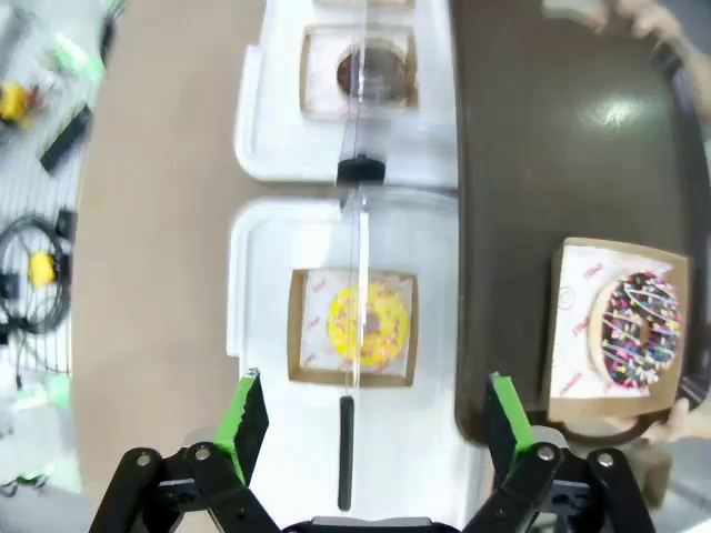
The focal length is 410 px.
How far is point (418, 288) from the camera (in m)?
0.475
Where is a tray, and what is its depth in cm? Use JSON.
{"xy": [576, 122], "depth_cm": 30.0}
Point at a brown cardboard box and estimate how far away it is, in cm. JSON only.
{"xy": [297, 374], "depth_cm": 46.3}
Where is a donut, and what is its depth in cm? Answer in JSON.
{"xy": [386, 322], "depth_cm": 45.3}
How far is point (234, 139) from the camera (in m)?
0.489
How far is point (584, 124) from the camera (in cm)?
30.0
